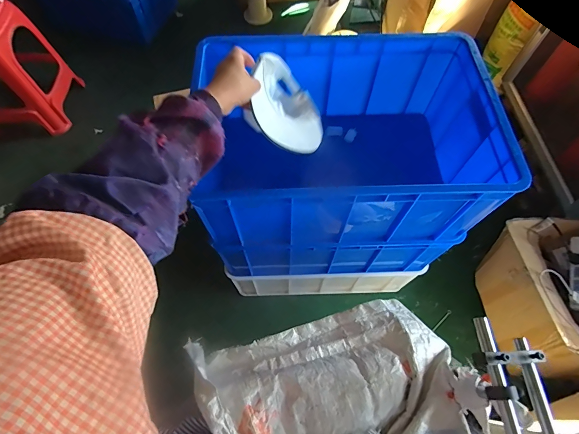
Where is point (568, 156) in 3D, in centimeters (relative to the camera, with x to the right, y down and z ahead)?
(95.2, -20.7, 114.2)

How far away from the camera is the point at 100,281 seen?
9.83 inches

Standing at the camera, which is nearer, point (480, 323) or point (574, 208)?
point (480, 323)

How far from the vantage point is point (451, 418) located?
1.610 ft

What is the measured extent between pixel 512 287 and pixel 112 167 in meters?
1.121

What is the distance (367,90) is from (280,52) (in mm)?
249

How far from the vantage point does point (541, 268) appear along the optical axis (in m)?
1.007

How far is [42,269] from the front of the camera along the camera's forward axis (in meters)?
0.235

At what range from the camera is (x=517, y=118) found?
1.343m

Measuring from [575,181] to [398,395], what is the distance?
1.088 m

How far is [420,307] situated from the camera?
3.937 ft

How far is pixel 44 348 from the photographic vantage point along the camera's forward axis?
0.193m

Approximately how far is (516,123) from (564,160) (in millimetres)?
261

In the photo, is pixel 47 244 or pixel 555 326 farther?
pixel 555 326

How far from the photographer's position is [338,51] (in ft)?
2.511

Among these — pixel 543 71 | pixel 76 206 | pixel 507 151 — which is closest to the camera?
pixel 76 206

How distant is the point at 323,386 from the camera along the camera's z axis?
50.1cm

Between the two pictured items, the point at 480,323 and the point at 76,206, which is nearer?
the point at 76,206

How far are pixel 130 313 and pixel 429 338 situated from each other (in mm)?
483

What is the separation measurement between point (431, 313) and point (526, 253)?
0.358 meters

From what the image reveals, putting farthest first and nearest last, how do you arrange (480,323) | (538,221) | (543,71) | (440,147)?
(543,71) > (538,221) > (440,147) > (480,323)

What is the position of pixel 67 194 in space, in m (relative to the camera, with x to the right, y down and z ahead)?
(-0.198, -0.020, 0.298)

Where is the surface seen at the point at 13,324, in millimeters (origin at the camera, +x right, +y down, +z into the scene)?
(-158, 62, 192)
